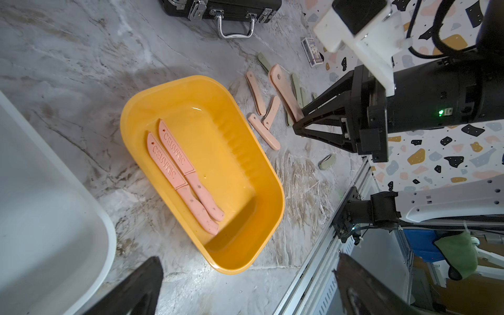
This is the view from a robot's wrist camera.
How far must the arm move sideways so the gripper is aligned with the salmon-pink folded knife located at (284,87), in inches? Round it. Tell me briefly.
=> Should be 2 inches to the right.
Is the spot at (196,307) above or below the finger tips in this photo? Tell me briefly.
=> The spot at (196,307) appears below the finger tips in the photo.
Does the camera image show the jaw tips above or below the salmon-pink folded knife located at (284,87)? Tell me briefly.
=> The jaw tips appear below the salmon-pink folded knife located at (284,87) in the camera image.
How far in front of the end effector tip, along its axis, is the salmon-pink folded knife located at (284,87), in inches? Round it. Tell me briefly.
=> About 7 inches, forward only.
